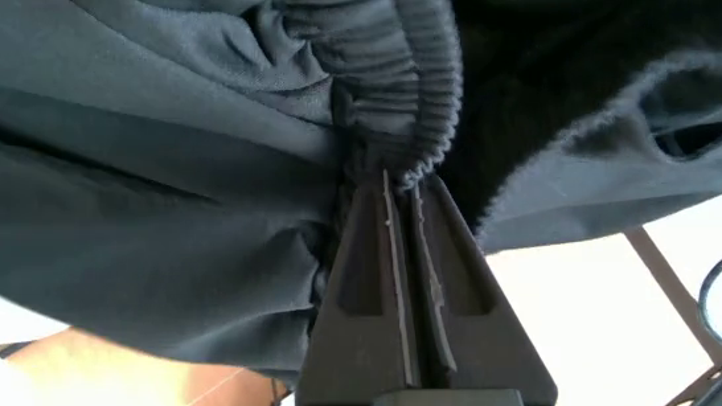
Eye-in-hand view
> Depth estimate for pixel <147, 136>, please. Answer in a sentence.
Its depth is about 130 mm.
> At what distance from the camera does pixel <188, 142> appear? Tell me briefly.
Somewhere near 133 mm.
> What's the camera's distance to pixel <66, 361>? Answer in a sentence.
It's about 1064 mm away.
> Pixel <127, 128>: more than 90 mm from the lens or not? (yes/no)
yes
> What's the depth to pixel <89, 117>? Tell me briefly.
Roughly 127 mm from the viewpoint.
